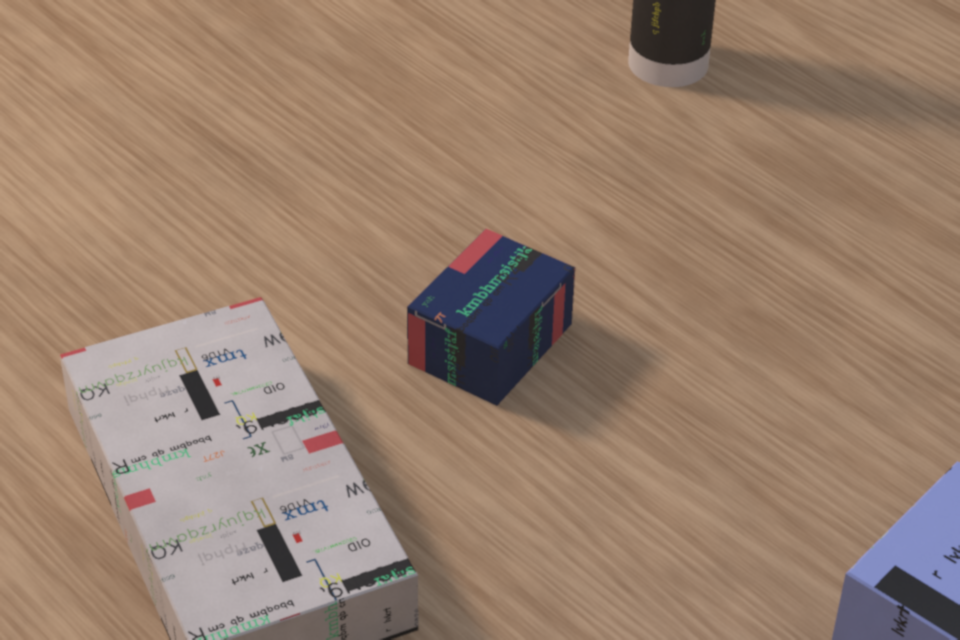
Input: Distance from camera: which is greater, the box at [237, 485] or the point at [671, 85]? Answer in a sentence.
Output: It would be the point at [671, 85].
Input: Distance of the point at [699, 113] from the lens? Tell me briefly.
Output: Depth: 112.3 centimetres.
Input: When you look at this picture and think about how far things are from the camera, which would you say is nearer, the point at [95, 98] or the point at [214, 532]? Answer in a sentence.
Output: Pretty sure it's the point at [214, 532].
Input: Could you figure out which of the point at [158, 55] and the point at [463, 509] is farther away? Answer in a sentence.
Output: It would be the point at [158, 55].
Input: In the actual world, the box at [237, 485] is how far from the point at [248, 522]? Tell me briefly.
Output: Looks like 2.1 centimetres.
